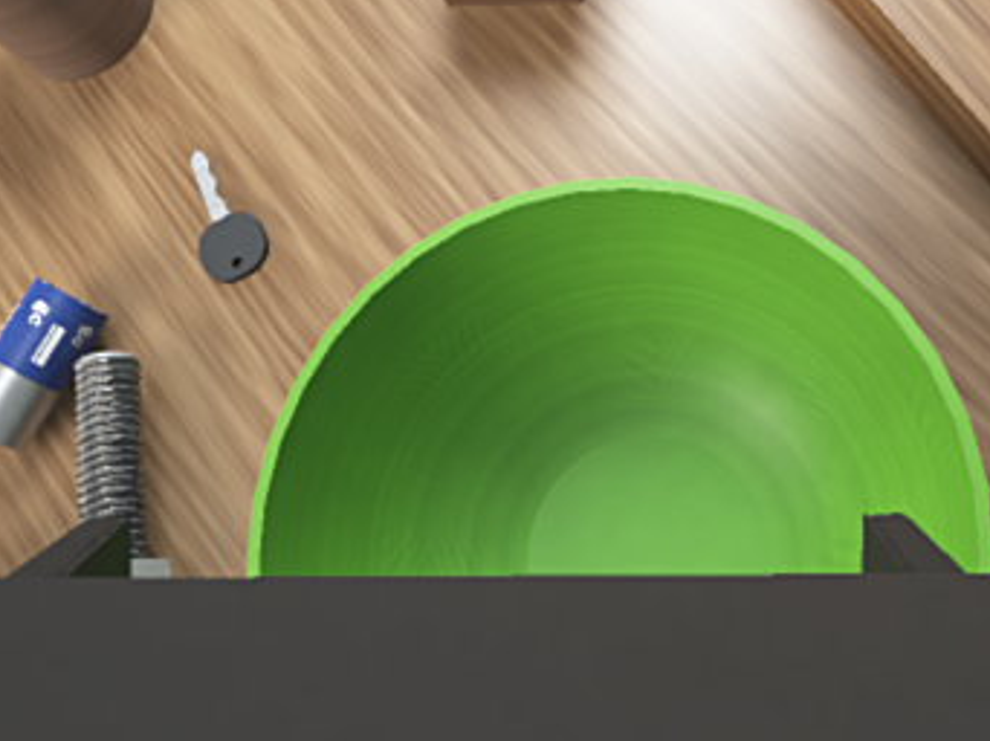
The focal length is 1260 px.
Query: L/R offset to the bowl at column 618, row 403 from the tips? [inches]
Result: 0.9 inches to the right or so.
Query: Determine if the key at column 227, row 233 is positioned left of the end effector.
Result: yes
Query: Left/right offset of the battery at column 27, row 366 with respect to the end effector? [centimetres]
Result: 16.0 centimetres to the left, more or less.
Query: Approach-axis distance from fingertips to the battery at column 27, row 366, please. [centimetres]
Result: I'd say 23.0 centimetres.
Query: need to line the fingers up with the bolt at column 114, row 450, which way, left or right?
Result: Going by the photo, left.
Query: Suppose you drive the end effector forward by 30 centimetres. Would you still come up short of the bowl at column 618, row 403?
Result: no
